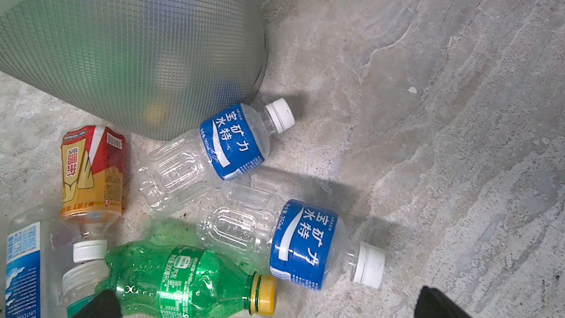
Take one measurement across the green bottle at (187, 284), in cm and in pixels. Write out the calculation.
Real size ≈ 15.0 cm
Opposite edges: (108, 276), (274, 294)
Apparent size = sqrt((274 - 108)^2 + (294 - 276)^2) = 167 px
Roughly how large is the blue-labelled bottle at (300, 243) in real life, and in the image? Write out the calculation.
Real size ≈ 19.2 cm
Opposite edges: (197, 209), (383, 270)
Apparent size = sqrt((383 - 197)^2 + (270 - 209)^2) = 196 px
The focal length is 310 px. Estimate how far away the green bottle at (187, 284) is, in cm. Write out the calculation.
Depth = focal length * real size / apparent size = 310 * 15.0 / 167 = 27.8 cm
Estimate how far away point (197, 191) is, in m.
0.301
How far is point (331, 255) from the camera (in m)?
0.239
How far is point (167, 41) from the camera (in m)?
0.222
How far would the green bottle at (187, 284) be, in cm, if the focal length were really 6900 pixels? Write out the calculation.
Depth = focal length * real size / apparent size = 6900 * 15.0 / 167 = 619.8 cm
